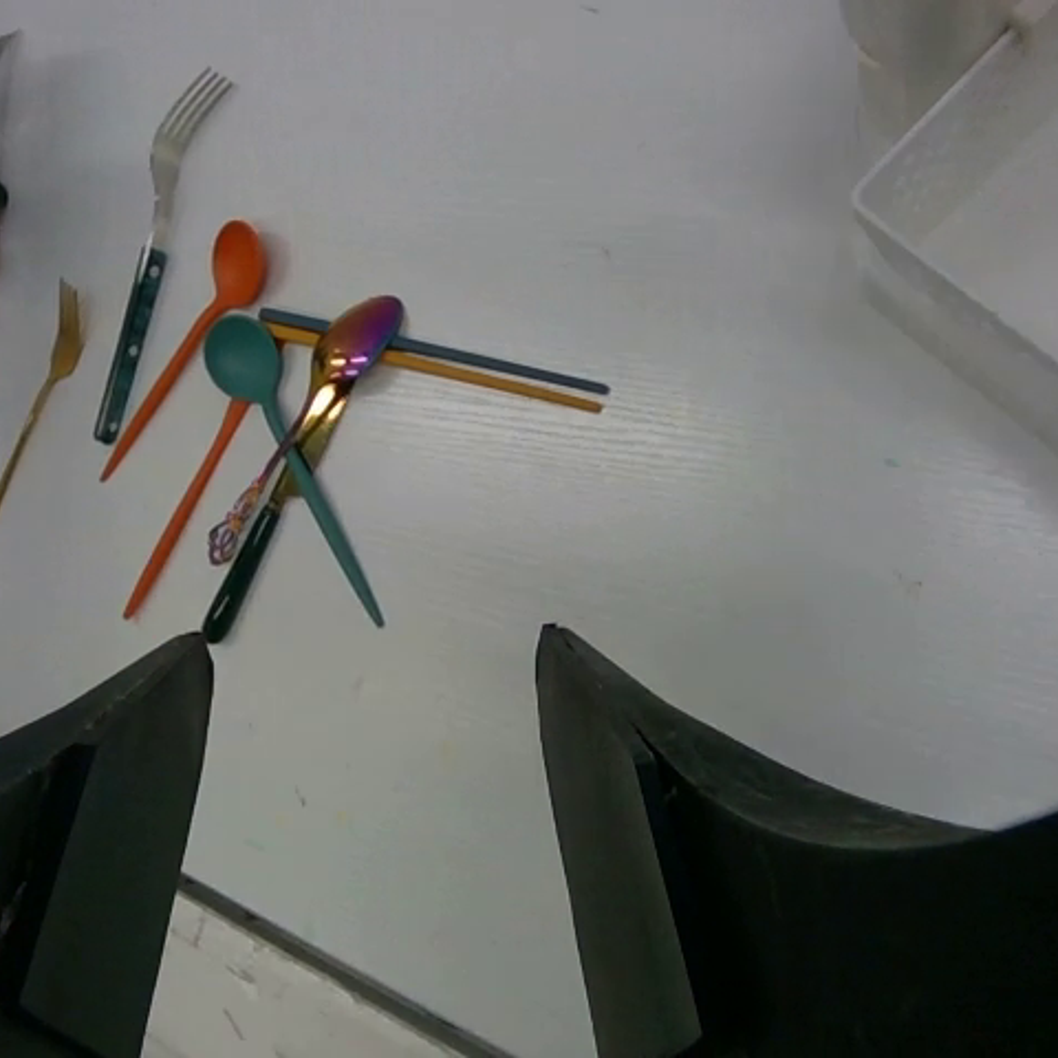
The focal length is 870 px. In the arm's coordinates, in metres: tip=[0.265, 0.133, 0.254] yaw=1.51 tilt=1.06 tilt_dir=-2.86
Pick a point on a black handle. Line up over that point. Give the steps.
Black handle: at (150, 265)
Going straight down, the gripper lands at: (691, 626)
Gap right in the picture ≈ -0.280 m
Gap up in the picture ≈ 0.203 m
Picture right, in the arm's axes = (cos(yaw), sin(yaw)) = (cos(1.51), sin(1.51)) = (0.061, 0.998)
Picture up, in the arm's axes = (-sin(yaw), cos(yaw)) = (-0.998, 0.061)
Move = gap right · picture right + gap up · picture up = -0.280 · (0.061, 0.998) + 0.203 · (-0.998, 0.061) = (-0.220, -0.267) m
Goal = tip + move = (0.265, 0.133) + (-0.220, -0.267) = (0.045, -0.134) m
Distance to move = √((-0.220)² + (-0.267)²) = 0.346 m
Lined up before moving (within 0.02 m)? 0.346 ≥ 0.02, so no
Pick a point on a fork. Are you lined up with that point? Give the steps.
Fork: at (210, 87)
Going straight down, the gripper lands at: (691, 626)
Gap right in the picture ≈ -0.237 m
Gap up in the picture ≈ 0.296 m
Picture right, in the arm's axes = (cos(yaw), sin(yaw)) = (cos(1.51), sin(1.51)) = (0.061, 0.998)
Picture up, in the arm's axes = (-sin(yaw), cos(yaw)) = (-0.998, 0.061)
Move = gap right · picture right + gap up · picture up = -0.237 · (0.061, 0.998) + 0.296 · (-0.998, 0.061) = (-0.310, -0.218) m
Goal = tip + move = (0.265, 0.133) + (-0.310, -0.218) = (-0.045, -0.085) m
Distance to move = √((-0.310)² + (-0.218)²) = 0.379 m
Lined up (within 0.02 m)? 0.379 ≥ 0.02, so no
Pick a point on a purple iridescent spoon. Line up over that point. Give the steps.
Purple iridescent spoon: at (358, 340)
Going straight down, the gripper lands at: (691, 626)
Gap right in the picture ≈ -0.141 m
Gap up in the picture ≈ 0.135 m
Picture right, in the arm's axes = (cos(yaw), sin(yaw)) = (cos(1.51), sin(1.51)) = (0.061, 0.998)
Picture up, in the arm's axes = (-sin(yaw), cos(yaw)) = (-0.998, 0.061)
Move = gap right · picture right + gap up · picture up = -0.141 · (0.061, 0.998) + 0.135 · (-0.998, 0.061) = (-0.143, -0.132) m
Goal = tip + move = (0.265, 0.133) + (-0.143, -0.132) = (0.122, 0.001) m
Distance to move = √((-0.143)² + (-0.132)²) = 0.195 m
Lined up before moving (within 0.02 m)? 0.195 ≥ 0.02, so no
